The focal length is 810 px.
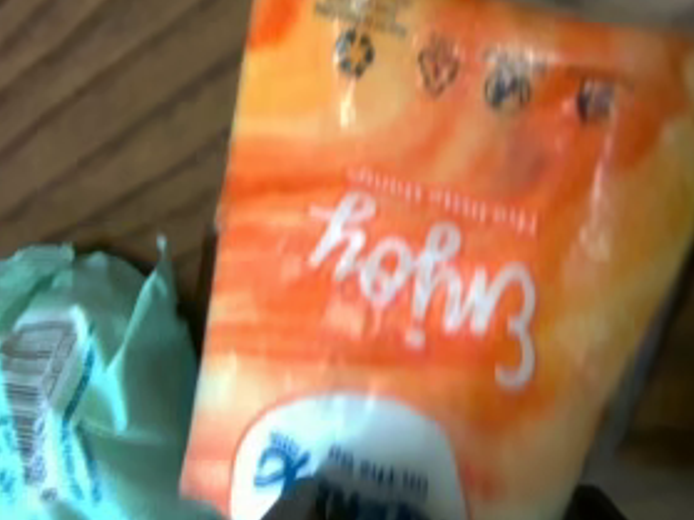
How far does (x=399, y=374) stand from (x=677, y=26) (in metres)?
0.052

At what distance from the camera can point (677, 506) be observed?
102mm

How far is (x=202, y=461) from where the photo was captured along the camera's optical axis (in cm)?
10.7

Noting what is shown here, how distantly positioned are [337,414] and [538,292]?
0.028 metres

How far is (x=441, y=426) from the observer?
89 millimetres

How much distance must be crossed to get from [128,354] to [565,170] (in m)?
0.070

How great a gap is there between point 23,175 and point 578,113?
0.114m

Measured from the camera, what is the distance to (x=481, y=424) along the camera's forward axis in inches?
3.42

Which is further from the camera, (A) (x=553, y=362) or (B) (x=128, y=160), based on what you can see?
(B) (x=128, y=160)

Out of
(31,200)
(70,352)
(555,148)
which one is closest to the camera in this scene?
(555,148)

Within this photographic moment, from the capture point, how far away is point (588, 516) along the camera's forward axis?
80mm

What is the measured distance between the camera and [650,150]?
0.255 ft

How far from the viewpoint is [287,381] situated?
0.098m

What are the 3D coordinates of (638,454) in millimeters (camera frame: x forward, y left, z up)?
(104, -39, -26)

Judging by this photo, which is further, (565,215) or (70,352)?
(70,352)

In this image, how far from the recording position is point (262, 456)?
101 mm

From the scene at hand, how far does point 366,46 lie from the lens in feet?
0.285

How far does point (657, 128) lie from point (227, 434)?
6.3 cm

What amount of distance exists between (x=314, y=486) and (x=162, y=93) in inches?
2.87

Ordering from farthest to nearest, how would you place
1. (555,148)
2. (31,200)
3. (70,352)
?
(31,200)
(70,352)
(555,148)

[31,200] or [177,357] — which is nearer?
[177,357]

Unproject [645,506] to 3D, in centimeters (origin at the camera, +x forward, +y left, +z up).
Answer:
(10.5, -4.0, -3.3)

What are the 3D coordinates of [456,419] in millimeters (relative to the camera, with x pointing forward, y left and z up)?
(88, -12, -17)
